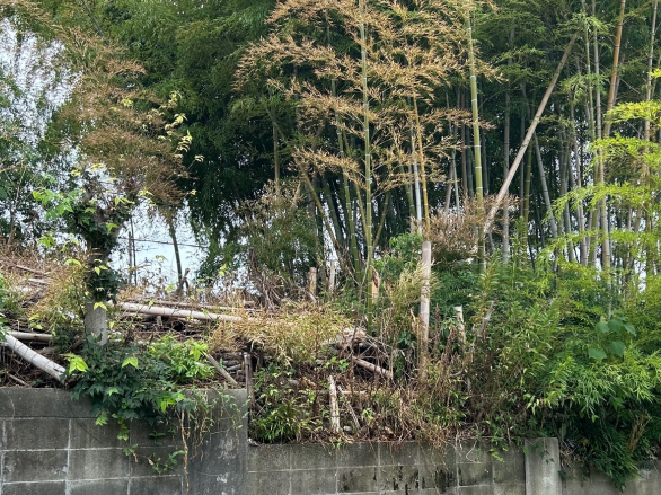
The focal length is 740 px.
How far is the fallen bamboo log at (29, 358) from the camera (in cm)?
343.0
